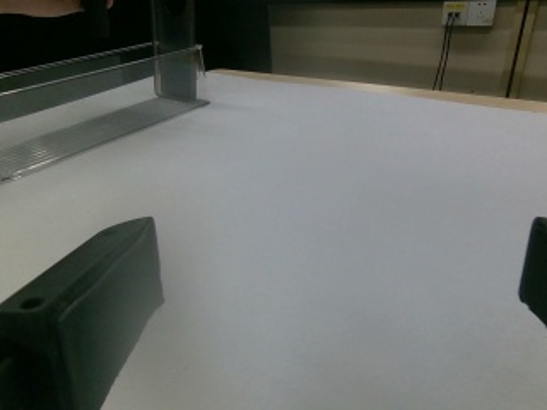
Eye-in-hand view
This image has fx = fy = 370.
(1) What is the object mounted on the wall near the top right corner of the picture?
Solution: An electrical socket
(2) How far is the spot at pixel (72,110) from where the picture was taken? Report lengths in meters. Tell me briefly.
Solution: 0.380 metres.
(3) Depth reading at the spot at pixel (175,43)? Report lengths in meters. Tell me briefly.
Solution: Roughly 0.477 metres from the viewpoint.
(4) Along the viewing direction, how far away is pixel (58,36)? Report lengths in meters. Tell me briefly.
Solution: Its depth is about 0.939 metres.
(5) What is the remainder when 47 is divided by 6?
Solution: 5
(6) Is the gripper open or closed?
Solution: Open
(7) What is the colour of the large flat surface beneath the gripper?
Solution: White
